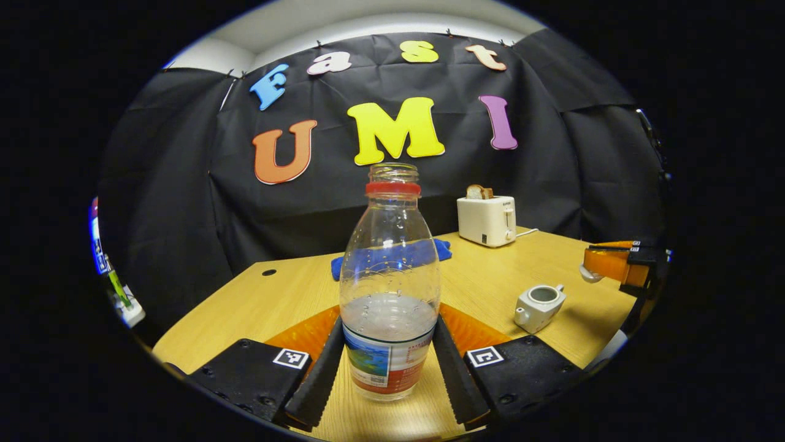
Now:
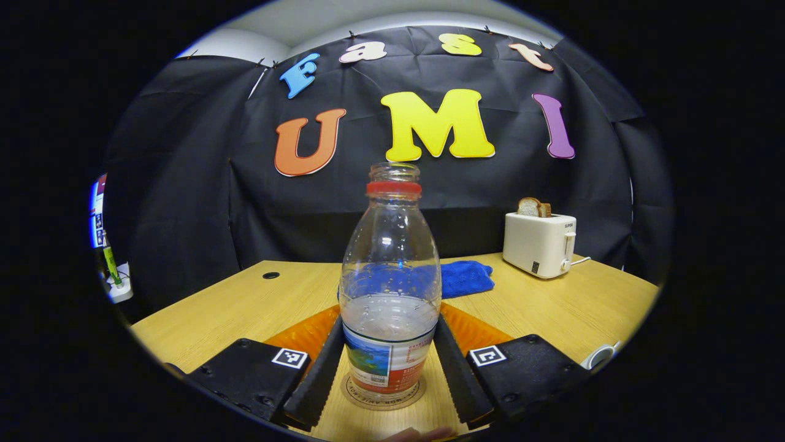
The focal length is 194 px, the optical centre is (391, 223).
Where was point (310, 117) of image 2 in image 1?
[284, 129]
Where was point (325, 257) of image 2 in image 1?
[312, 252]
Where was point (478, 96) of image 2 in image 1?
[431, 102]
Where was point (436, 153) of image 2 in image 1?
[396, 155]
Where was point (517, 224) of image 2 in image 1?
[466, 206]
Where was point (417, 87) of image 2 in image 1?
[378, 97]
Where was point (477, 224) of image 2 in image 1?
[434, 209]
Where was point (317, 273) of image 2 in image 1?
[308, 267]
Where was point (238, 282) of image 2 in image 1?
[236, 284]
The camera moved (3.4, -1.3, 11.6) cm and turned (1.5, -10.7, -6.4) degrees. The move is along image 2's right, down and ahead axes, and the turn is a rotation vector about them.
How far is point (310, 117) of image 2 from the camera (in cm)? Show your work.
Same point in image 1: (284, 129)
Lens distortion: too large to triangulate
Estimated depth ≈ 57.3 cm
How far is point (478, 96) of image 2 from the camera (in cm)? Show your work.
Same point in image 1: (431, 102)
Lens distortion: too large to triangulate
Estimated depth ≈ 47.1 cm
